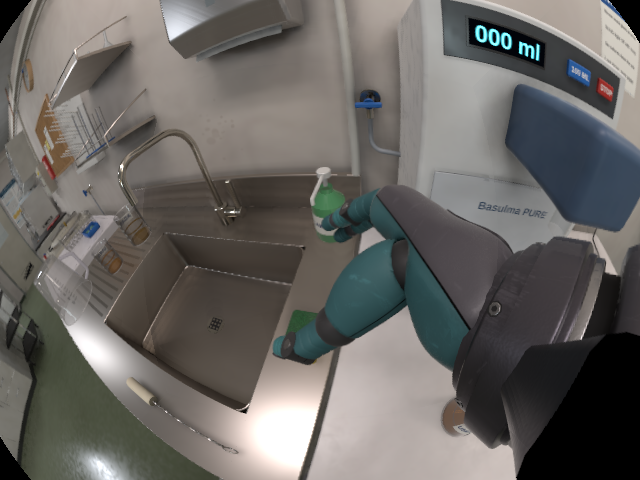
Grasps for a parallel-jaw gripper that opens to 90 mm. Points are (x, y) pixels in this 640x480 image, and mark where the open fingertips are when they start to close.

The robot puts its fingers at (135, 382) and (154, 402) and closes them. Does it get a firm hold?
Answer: No

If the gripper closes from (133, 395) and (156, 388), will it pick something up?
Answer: Yes

